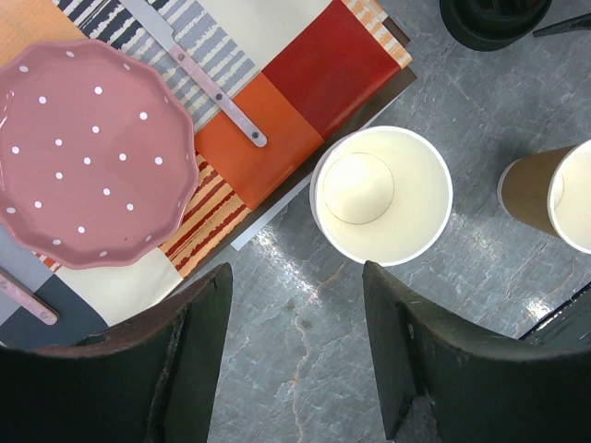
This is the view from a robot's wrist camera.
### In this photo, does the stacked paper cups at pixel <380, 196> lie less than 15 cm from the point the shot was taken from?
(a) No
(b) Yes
(a) No

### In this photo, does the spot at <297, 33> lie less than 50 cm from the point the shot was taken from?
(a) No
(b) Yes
(b) Yes

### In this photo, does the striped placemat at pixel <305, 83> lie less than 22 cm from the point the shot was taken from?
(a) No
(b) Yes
(a) No

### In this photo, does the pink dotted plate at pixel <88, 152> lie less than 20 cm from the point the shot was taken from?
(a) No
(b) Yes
(a) No

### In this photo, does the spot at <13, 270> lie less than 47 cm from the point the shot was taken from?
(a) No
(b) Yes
(b) Yes

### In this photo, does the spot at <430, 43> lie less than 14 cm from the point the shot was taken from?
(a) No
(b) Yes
(a) No

